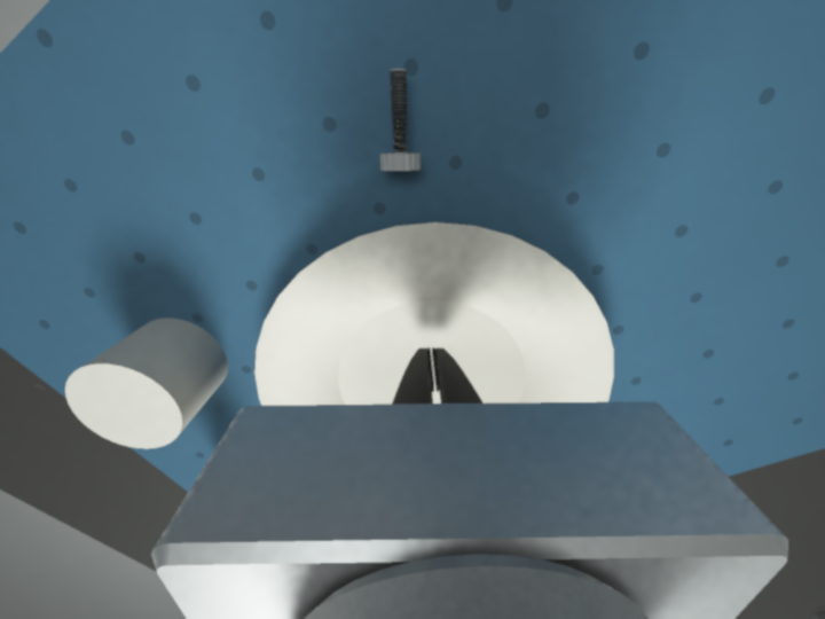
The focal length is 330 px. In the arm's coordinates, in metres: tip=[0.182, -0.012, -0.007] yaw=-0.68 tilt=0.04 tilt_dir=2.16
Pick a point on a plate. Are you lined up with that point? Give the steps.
Plate: at (434, 302)
Spot straight below the gripper: (430, 340)
Gap right in the picture ≈ 0.001 m
Gap up in the picture ≈ 0.020 m
Picture right, in the arm's axes = (cos(yaw), sin(yaw)) = (cos(-0.68), sin(-0.68)) = (0.778, -0.629)
Picture up, in the arm's axes = (-sin(yaw), cos(yaw)) = (0.629, 0.778)
Move = gap right × picture right + gap up × picture up = 0.001 × (0.778, -0.629) + 0.020 × (0.629, 0.778) = (0.013, 0.015) m
New position = tip + move = (0.182, -0.012) + (0.013, 0.015) = (0.195, 0.003) m
Length of the move = √(0.013² + 0.015²) = 0.01985 m
Lined up (within 0.02 m)? 0.01985 < 0.02, so yes
